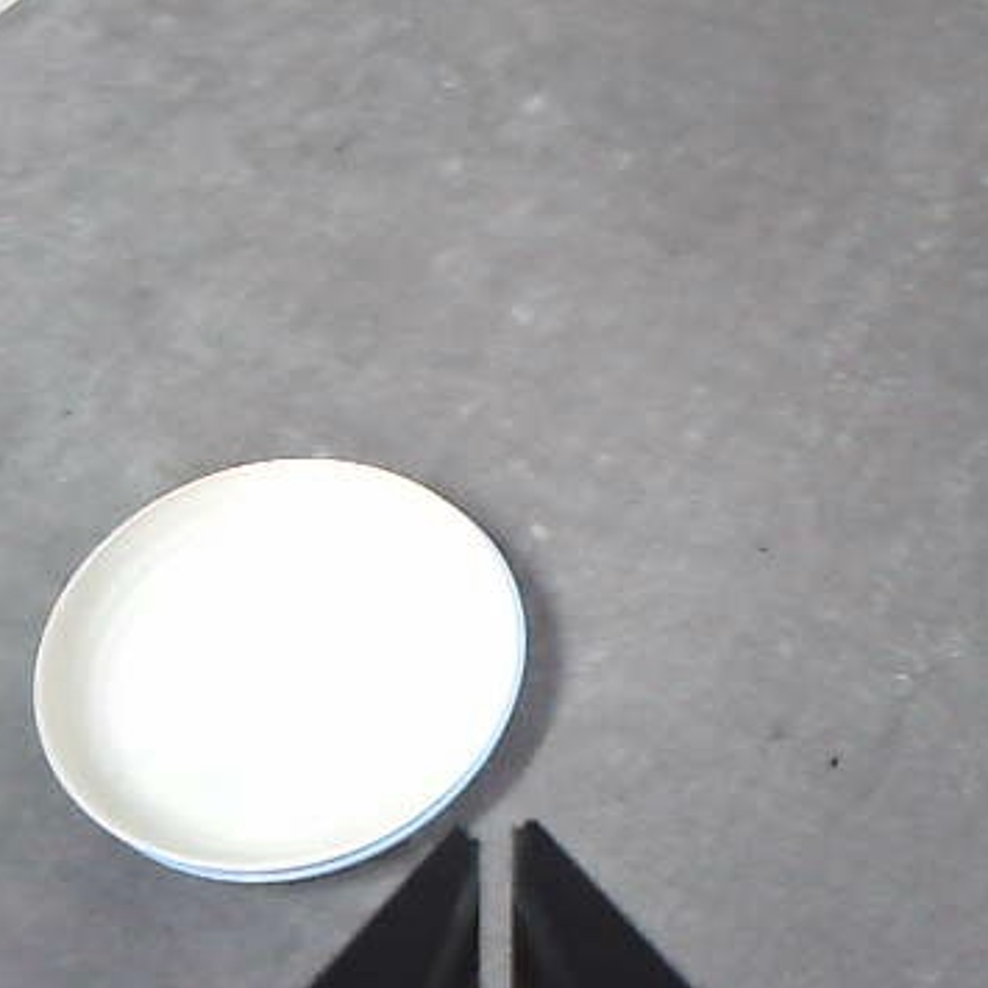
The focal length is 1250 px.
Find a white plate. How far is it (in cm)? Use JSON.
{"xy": [279, 666], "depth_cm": 54.1}
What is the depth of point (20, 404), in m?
0.674
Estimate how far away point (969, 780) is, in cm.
48.3
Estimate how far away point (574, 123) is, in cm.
75.4
